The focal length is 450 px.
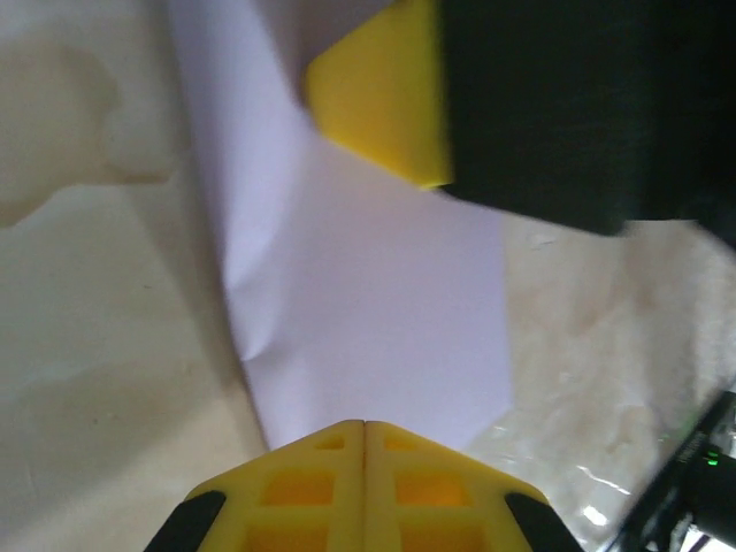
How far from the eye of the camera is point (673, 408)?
1.038ft

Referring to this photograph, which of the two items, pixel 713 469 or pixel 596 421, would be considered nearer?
pixel 596 421

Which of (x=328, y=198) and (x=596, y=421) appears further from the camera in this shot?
(x=596, y=421)

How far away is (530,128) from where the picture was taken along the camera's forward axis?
75 mm

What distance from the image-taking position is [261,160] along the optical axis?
100mm

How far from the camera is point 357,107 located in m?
0.09

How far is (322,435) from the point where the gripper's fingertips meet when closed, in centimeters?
1.4

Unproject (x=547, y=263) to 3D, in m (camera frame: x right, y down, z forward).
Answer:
(0.075, -0.006, 0.180)

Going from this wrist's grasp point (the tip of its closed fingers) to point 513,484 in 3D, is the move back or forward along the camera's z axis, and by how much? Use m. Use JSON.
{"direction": "back", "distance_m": 0.027}

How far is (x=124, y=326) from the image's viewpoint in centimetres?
8.9

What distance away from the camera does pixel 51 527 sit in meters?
0.09

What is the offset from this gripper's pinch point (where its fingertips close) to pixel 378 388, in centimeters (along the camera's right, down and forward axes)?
(0.5, -0.2, 4.1)

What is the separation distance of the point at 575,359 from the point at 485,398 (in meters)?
0.07

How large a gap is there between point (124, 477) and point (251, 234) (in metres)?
0.06

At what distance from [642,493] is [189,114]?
14.39 inches

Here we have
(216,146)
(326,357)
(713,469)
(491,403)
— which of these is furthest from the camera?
(713,469)

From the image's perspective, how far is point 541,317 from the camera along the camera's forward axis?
184 mm

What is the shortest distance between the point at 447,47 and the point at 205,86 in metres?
0.05

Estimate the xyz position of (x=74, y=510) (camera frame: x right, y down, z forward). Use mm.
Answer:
(-57, 46, 90)

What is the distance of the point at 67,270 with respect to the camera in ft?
0.27

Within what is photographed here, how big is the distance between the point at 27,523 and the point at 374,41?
0.11m

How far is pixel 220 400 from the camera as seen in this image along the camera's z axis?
4.13 inches

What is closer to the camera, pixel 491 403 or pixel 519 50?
pixel 519 50

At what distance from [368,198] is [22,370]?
83mm

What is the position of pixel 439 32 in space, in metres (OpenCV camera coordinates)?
(0.012, -0.039, 0.070)

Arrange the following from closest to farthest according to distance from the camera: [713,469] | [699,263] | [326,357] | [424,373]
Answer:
[326,357], [424,373], [699,263], [713,469]

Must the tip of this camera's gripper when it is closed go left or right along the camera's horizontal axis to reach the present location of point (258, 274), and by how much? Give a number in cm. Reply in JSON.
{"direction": "left", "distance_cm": 2.4}
